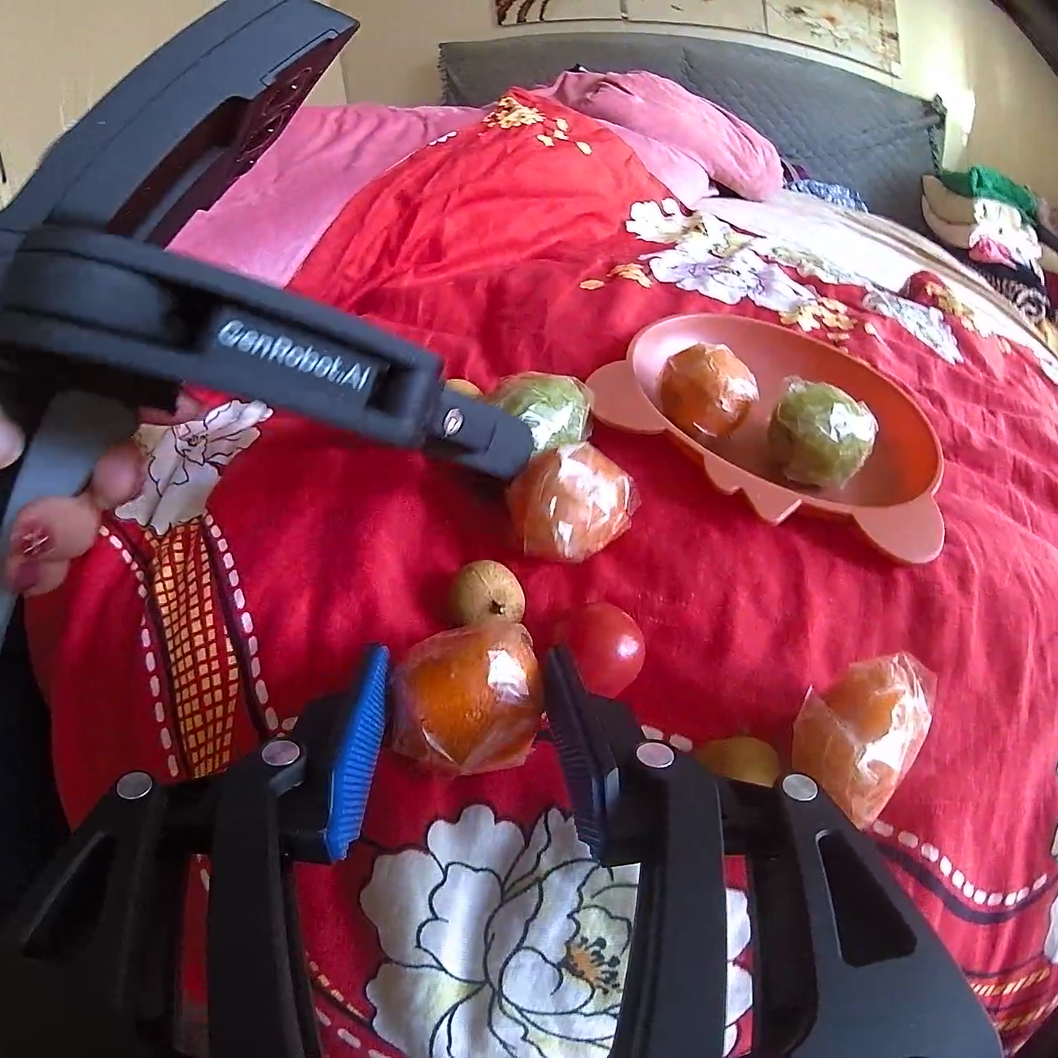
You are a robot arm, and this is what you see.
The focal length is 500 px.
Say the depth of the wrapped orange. Depth: 10.1 cm.
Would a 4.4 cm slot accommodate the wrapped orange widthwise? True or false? True
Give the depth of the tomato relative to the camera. The tomato sits about 12.5 cm away.
